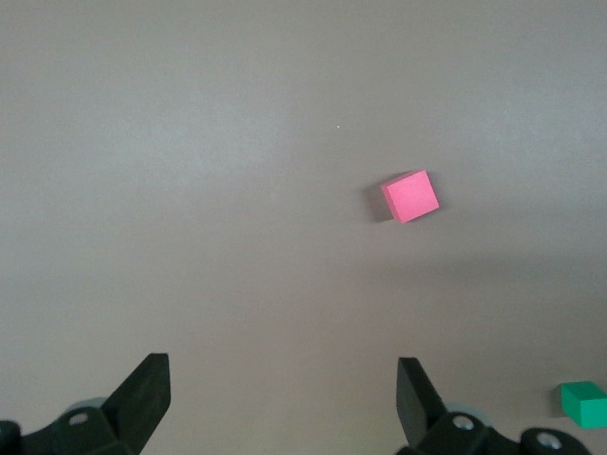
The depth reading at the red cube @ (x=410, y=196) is 56 cm.
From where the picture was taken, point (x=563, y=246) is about 61 cm away.
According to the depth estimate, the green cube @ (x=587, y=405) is 60 cm from the camera.
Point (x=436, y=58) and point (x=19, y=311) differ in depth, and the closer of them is point (x=436, y=58).
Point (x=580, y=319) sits 63 cm from the camera.
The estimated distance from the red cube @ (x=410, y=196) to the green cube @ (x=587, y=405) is 44 cm.
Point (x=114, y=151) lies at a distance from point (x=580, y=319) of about 81 cm.
